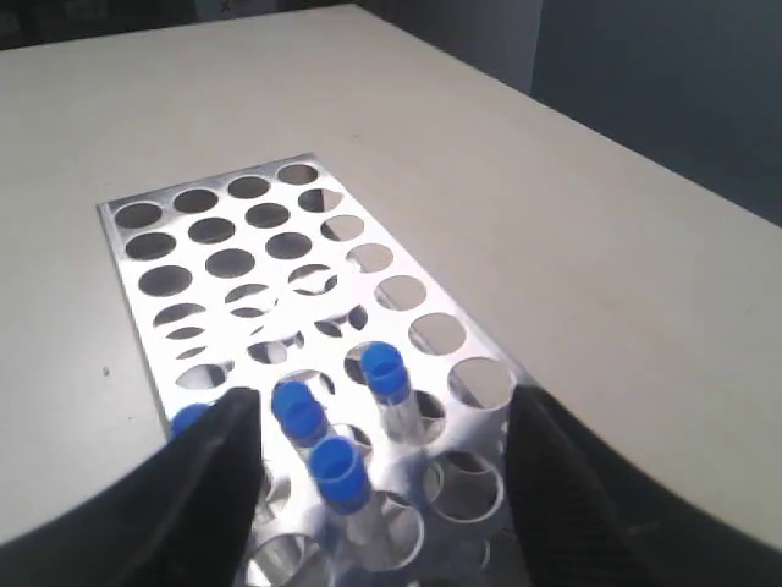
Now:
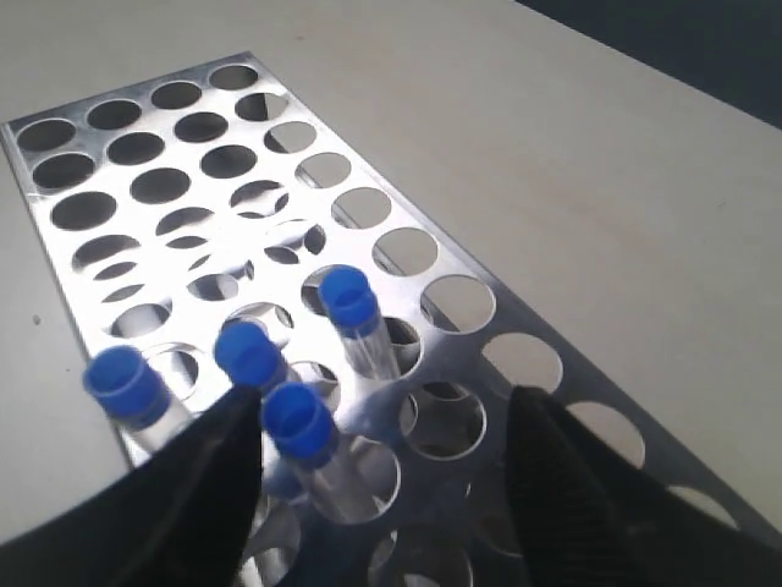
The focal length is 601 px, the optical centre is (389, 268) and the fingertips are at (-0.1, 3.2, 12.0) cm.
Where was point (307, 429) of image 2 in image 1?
[343, 476]
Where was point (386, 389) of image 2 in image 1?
[414, 454]
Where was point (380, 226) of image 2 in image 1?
[416, 310]
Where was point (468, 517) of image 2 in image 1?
[485, 579]
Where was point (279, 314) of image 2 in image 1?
[322, 381]
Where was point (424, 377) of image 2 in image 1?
[449, 446]
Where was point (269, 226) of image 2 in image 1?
[319, 303]
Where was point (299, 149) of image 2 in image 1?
[350, 238]
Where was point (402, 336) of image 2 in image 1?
[431, 410]
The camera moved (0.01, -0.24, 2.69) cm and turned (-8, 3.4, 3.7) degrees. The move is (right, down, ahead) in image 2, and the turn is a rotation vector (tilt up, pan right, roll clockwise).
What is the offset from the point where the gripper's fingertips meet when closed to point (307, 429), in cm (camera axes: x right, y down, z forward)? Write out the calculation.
Match in image 1: (343, 476)
Lens distortion: small
With the camera's turn undone = (343, 476) rotated by (8, -3.4, -3.7) degrees = (320, 390)
Shift in y = 390 - 429 = -39 px
Pixels from centre = 390 - 268 = 122 px
Depth = (focal length × move down - pixels from centre × move ahead) / shift = (601 × (-0.24) - 122 × 2.69) / (-39) = (-144.24 - 328.18) / (-39) = -472.42 / (-39) = 12.1 cm
Right of the camera = (x - centre x) × depth / focal length = (307 - 389) × 12.1 / 601 = -1.7 cm
Down from the camera = (y - centre y) × depth / focal length = (429 - 268) × 12.1 / 601 = 3.2 cm
Offset = (right, down, depth) - fingertips = (-1.7, 3.2, 12.1) - (-0.1, 3.2, 12.0) = (-1.6, 0.0, 0.1) cm
Between the fingers? yes
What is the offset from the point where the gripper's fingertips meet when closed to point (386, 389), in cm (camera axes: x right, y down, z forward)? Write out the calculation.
Match in image 1: (414, 454)
Lens distortion: small
With the camera's turn undone = (414, 454) rotated by (8, -3.4, -3.7) degrees = (387, 364)
Shift in y = 364 - 389 = -25 px
Pixels from centre = 364 - 268 = 96 px
Depth = (focal length × move down - pixels from centre × move ahead) / shift = (601 × (-0.24) - 96 × 2.69) / (-25) = (-144.24 - 258.24) / (-25) = -402.48 / (-25) = 16.1 cm
Right of the camera = (x - centre x) × depth / focal length = (386 - 389) × 16.1 / 601 = -0.1 cm
Down from the camera = (y - centre y) × depth / focal length = (389 - 268) × 16.1 / 601 = 3.2 cm
Offset = (right, down, depth) - fingertips = (-0.1, 3.2, 16.1) - (-0.1, 3.2, 12.0) = (0.0, 0.0, 4.1) cm
Between the fingers? no
